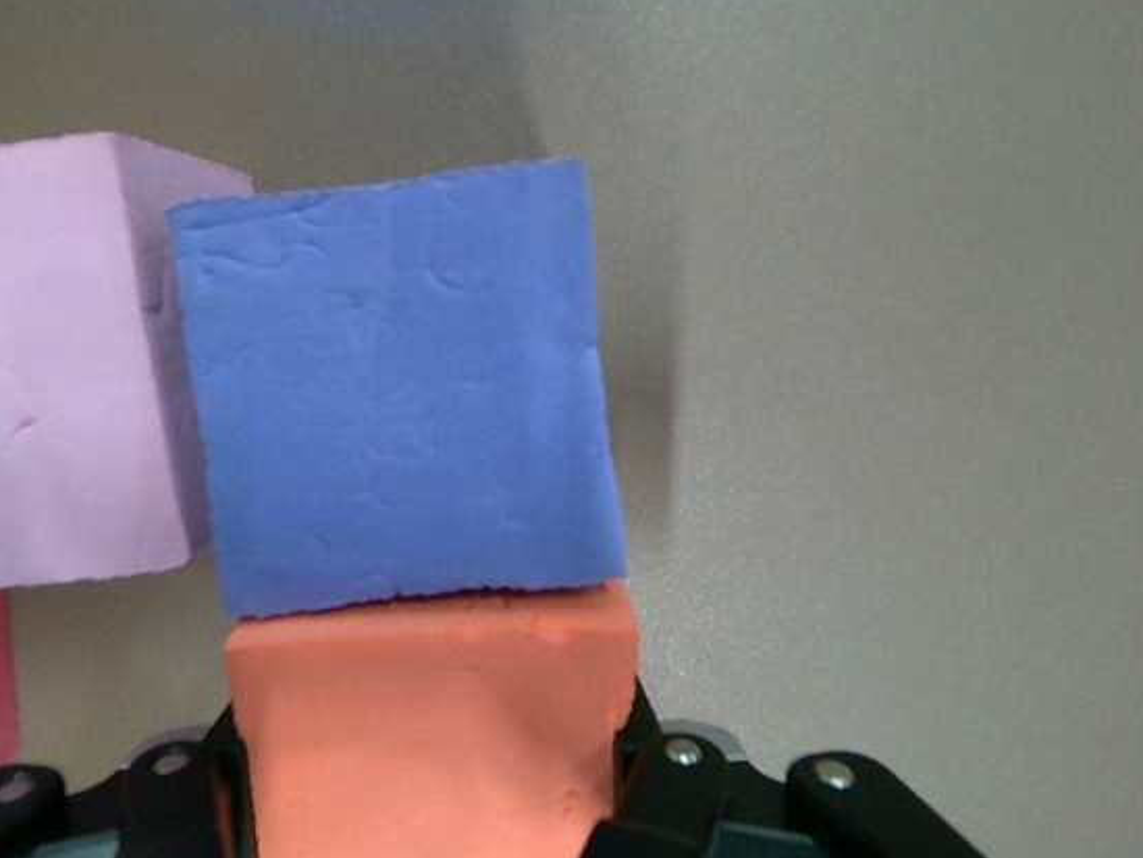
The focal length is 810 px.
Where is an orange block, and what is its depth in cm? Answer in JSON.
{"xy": [429, 734], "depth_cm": 11.9}
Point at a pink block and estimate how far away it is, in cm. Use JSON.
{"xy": [13, 429], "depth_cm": 11.5}
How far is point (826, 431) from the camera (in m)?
0.174
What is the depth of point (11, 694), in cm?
18.4
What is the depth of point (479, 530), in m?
0.117
